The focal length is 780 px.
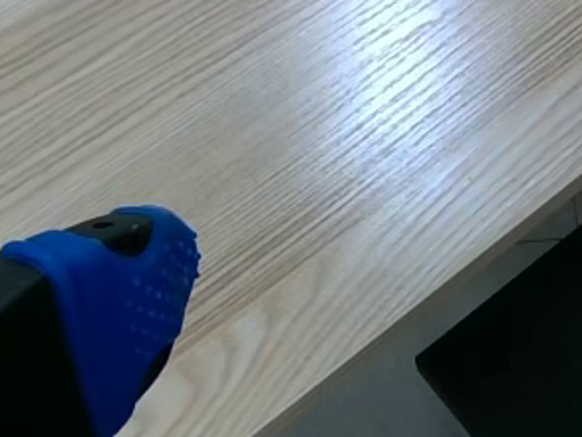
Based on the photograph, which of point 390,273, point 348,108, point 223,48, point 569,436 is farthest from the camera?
point 569,436

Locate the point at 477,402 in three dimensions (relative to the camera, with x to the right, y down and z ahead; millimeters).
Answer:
(116, 115, 477)

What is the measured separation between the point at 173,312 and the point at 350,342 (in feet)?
0.503

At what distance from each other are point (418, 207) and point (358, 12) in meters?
0.090

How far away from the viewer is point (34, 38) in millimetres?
339

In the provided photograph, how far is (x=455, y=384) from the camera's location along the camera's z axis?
0.484 metres

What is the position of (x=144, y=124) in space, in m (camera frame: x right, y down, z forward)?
(-0.055, -0.036, 0.312)

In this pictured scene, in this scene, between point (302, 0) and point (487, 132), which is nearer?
point (487, 132)

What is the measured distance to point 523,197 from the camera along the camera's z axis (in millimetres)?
268

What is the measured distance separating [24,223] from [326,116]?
117 millimetres

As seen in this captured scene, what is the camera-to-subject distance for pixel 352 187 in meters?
0.283

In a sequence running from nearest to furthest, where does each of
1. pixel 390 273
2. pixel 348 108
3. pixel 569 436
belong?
pixel 390 273
pixel 348 108
pixel 569 436

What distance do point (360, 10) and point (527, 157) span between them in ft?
0.306

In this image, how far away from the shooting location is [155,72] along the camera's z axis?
0.320 metres

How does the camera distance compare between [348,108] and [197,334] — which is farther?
[348,108]

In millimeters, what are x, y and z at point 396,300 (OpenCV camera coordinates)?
(36, 28, 263)

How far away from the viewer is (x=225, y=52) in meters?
0.318

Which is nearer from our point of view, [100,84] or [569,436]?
[100,84]

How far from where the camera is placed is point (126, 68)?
324mm

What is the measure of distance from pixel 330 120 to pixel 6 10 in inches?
5.96

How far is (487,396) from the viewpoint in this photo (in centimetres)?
47.6

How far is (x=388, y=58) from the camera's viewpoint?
0.991 ft
